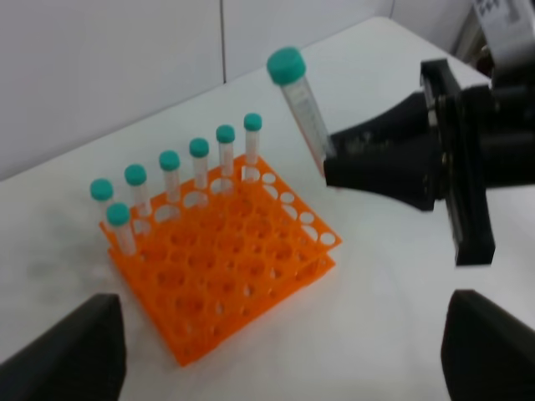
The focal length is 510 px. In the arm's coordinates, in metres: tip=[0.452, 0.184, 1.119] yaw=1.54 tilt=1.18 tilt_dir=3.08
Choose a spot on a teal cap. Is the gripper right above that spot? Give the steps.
Teal cap: pixel (287, 67)
Spot straight below the gripper: below the picture
Offset right in the picture ≈ 0.008 m
Offset up in the picture ≈ 0.177 m
Picture right, in the arm's axes = (cos(yaw), sin(yaw)) = (cos(1.54), sin(1.54)) = (0.031, 1.000)
Picture up, in the arm's axes = (-sin(yaw), cos(yaw)) = (-1.000, 0.031)
Move = offset right × picture right + offset up × picture up = 0.008 × (0.031, 1.000) + 0.177 × (-1.000, 0.031) = (-0.177, 0.013) m
Target = tip + move = (0.452, 0.184) + (-0.177, 0.013) = (0.275, 0.197) m
Length of the move = √((-0.177)² + 0.013²) = 0.177 m
Lined up (within 0.02 m)? 0.177 ≥ 0.02, so no
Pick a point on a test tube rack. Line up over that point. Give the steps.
Test tube rack: pixel (214, 265)
Spot straight below the gripper: below the picture
Offset right in the picture ≈ -0.040 m
Offset up in the picture ≈ 0.258 m
Picture right, in the arm's axes = (cos(yaw), sin(yaw)) = (cos(1.54), sin(1.54)) = (0.031, 1.000)
Picture up, in the arm's axes = (-sin(yaw), cos(yaw)) = (-1.000, 0.031)
Move = offset right × picture right + offset up × picture up = -0.040 × (0.031, 1.000) + 0.258 × (-1.000, 0.031) = (-0.259, -0.032) m
Target = tip + move = (0.452, 0.184) + (-0.259, -0.032) = (0.193, 0.152) m
Length of the move = √((-0.259)² + (-0.032)²) = 0.261 m
Lined up before moving (within 0.02 m)? 0.261 ≥ 0.02, so no
